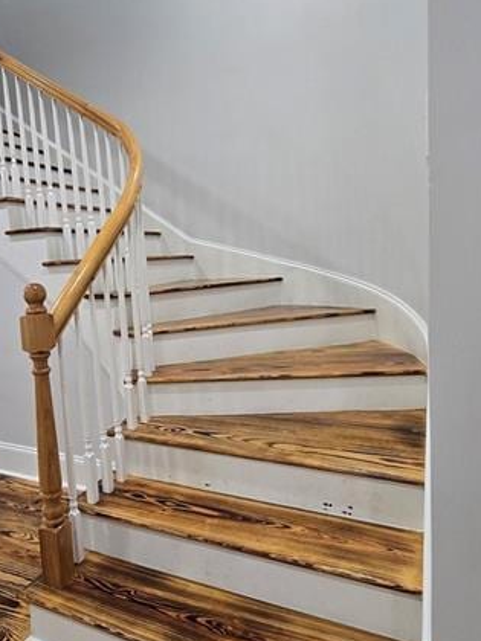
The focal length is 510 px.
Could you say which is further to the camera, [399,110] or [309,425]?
[399,110]

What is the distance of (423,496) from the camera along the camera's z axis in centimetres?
150

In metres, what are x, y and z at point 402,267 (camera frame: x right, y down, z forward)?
(0.78, -0.26, 2.59)

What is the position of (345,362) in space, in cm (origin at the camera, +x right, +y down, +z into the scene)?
(42, 17, 216)

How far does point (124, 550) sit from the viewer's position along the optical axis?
5.46ft

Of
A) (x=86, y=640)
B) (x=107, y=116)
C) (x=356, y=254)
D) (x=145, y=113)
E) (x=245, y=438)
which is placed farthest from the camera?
(x=145, y=113)

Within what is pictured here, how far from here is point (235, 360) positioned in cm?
229

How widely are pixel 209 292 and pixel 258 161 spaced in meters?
0.86

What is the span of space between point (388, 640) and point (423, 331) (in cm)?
131

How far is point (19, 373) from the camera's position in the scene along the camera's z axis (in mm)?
2572

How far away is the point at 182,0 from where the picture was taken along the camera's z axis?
9.89 feet

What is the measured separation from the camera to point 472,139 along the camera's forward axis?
2.91ft

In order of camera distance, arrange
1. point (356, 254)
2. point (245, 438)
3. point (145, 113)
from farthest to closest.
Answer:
1. point (145, 113)
2. point (356, 254)
3. point (245, 438)

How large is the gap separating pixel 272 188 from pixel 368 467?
5.94 ft

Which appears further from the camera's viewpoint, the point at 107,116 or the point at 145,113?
the point at 145,113

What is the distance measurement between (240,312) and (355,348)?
2.09 feet

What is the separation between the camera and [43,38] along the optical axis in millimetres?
3518

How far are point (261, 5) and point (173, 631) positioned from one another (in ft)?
9.72

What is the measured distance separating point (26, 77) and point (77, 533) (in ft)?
7.14

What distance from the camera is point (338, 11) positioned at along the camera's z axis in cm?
261

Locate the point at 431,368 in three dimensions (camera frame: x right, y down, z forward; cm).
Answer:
(35, 9, 98)

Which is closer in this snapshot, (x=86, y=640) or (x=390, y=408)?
(x=86, y=640)

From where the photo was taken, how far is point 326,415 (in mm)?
2029
